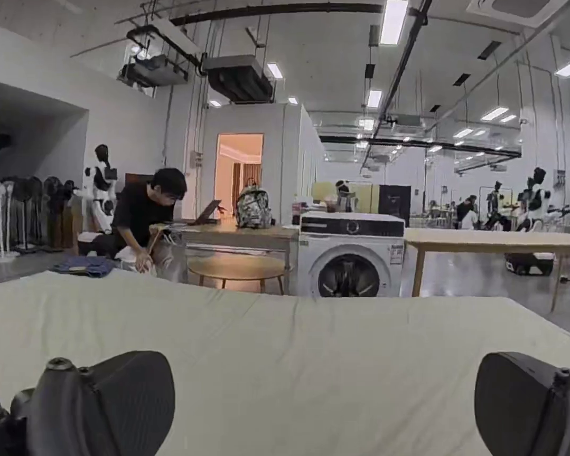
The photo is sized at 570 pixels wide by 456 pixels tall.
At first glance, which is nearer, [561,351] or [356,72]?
[561,351]

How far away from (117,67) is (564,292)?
341.22 inches

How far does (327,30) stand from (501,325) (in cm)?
771.6

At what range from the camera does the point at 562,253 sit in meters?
1.33

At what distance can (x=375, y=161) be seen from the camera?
26.203 feet

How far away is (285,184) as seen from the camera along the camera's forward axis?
6.68 meters

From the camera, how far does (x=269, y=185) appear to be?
6753mm

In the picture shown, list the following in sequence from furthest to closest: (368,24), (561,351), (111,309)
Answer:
(368,24)
(111,309)
(561,351)

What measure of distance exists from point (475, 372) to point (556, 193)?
6589 millimetres

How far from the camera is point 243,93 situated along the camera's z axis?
19.919 feet

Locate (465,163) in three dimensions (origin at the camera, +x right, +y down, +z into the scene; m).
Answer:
(4.790, -1.702, 6.928)

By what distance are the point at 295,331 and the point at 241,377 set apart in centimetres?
26.8

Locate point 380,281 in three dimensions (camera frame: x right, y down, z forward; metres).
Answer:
(0.529, 0.307, 1.615)

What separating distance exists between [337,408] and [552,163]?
704.0 centimetres

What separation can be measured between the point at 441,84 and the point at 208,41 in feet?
21.61

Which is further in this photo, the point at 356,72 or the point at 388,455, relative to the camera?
the point at 356,72

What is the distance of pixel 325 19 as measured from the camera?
5973 mm

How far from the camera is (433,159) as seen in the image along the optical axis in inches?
290.56

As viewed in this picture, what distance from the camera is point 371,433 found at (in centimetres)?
41.1

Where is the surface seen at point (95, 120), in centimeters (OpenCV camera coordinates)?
(-348.5, -186.5, 457.8)

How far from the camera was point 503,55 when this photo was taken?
567.9 centimetres

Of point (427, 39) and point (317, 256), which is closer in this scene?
point (317, 256)

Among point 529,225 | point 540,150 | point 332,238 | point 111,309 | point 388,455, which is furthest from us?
point 540,150
